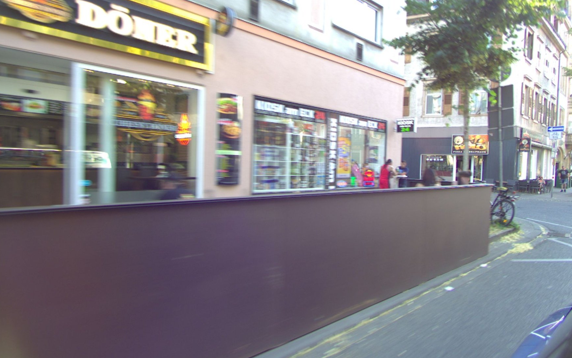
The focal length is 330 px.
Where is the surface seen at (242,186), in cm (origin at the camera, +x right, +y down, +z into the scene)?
(-103, 16, 760)

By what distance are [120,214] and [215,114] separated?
4037mm

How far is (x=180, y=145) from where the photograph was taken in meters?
8.66

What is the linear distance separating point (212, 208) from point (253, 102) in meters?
2.57

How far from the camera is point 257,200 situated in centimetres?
791

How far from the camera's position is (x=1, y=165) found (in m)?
6.61

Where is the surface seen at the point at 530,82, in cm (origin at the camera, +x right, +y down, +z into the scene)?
(1698, -645, 2277)

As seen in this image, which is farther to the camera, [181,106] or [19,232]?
[181,106]

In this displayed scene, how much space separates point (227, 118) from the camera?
7.07 metres

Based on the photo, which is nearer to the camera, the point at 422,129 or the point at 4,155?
the point at 4,155

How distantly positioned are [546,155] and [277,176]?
94.2 feet

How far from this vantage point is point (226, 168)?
23.5ft

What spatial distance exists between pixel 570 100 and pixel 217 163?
40237 millimetres

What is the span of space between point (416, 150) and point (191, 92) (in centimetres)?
2118

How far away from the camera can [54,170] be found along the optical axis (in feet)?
28.6

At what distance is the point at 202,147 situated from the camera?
6.88 m

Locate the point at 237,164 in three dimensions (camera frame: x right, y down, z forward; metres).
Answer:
(-1.11, -0.31, 7.39)

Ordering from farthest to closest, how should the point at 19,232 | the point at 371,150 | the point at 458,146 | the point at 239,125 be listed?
1. the point at 458,146
2. the point at 371,150
3. the point at 239,125
4. the point at 19,232

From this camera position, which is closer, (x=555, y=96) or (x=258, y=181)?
(x=258, y=181)

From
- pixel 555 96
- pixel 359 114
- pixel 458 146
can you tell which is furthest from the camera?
pixel 555 96

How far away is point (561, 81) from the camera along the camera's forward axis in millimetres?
29196

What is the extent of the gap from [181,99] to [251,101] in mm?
2210

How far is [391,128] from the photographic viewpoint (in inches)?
457
